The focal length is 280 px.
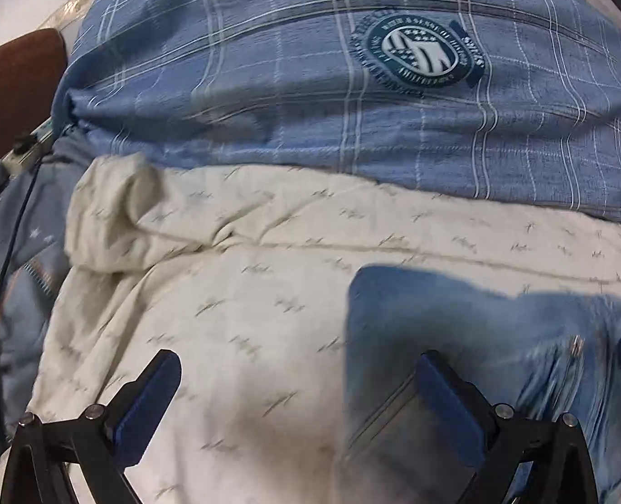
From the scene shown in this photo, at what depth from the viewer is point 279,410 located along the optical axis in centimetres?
15.0

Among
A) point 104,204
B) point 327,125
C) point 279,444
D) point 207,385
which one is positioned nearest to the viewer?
point 279,444

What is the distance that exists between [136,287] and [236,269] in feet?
0.320

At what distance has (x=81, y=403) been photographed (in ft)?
0.458

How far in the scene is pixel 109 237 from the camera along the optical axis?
0.662 feet

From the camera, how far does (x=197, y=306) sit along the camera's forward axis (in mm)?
213

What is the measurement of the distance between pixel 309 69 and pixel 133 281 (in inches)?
10.75

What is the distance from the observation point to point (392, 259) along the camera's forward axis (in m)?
0.230

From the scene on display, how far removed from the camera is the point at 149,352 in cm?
18.2

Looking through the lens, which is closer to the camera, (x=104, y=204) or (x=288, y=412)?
(x=288, y=412)

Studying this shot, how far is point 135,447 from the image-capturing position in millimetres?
55

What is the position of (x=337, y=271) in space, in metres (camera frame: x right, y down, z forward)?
(0.022, 0.016, 0.230)

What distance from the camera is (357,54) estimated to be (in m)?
0.235

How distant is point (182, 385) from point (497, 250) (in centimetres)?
29.0

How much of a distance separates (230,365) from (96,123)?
372mm

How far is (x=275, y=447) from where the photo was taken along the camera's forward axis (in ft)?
0.436

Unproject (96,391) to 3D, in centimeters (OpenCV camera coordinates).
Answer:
(-17.1, 10.9, 15.2)

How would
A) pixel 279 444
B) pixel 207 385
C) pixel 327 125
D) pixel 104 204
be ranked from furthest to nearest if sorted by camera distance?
1. pixel 327 125
2. pixel 104 204
3. pixel 207 385
4. pixel 279 444

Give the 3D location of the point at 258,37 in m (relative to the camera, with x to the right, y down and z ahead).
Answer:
(-0.057, -0.256, 0.253)

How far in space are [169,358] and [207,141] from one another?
0.894 ft

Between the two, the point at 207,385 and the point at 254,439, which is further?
the point at 207,385

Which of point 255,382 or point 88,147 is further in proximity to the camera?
point 88,147

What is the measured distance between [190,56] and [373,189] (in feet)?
0.934
